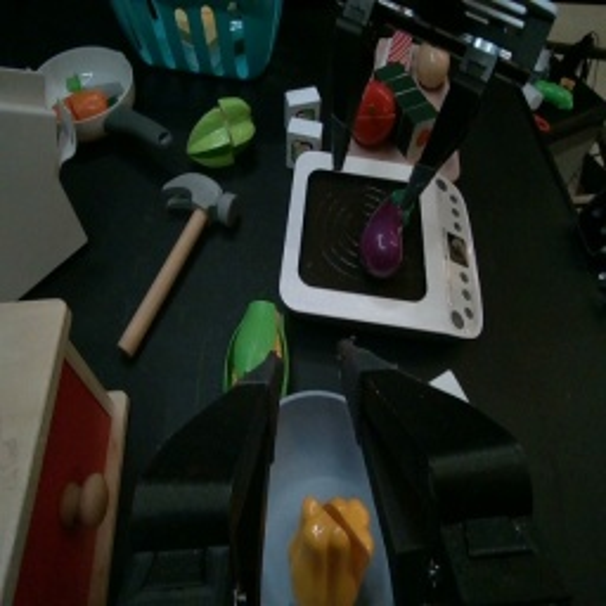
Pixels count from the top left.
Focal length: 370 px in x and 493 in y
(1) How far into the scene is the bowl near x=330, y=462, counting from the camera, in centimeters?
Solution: Looks like 27 centimeters.
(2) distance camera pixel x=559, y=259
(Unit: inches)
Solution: Roughly 15 inches from the viewpoint.
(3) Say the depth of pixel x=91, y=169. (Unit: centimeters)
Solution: Roughly 41 centimeters.
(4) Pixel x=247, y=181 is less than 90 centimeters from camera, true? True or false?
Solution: True
